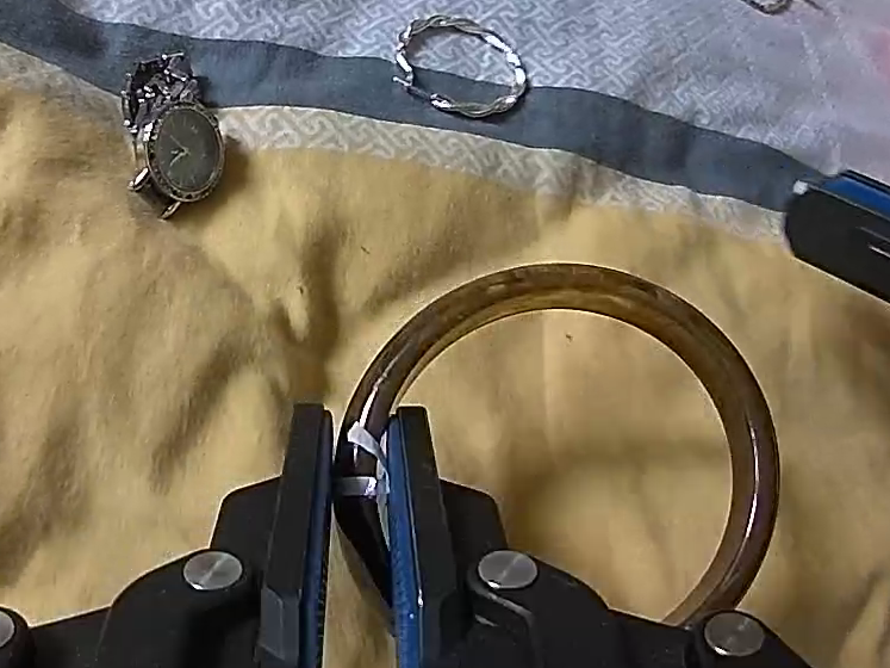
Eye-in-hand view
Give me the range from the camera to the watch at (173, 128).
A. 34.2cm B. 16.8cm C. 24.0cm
B.

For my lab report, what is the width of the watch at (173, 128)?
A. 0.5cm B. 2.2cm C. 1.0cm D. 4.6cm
B.

